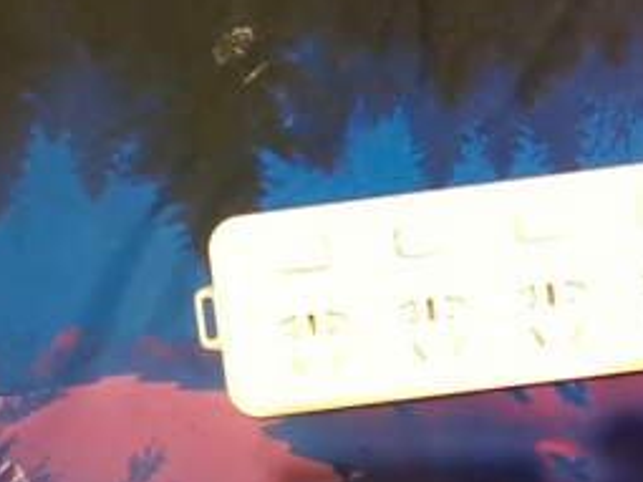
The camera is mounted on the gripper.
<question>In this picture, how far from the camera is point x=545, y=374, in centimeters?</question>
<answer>That's 41 centimeters.</answer>
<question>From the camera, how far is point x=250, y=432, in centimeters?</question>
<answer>42 centimeters.</answer>
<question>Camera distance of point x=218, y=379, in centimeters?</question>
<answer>About 42 centimeters from the camera.</answer>
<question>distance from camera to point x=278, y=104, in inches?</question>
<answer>About 17 inches.</answer>
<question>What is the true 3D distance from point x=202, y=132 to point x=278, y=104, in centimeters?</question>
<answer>Best guess: 3 centimeters.</answer>
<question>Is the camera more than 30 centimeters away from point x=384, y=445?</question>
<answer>yes</answer>
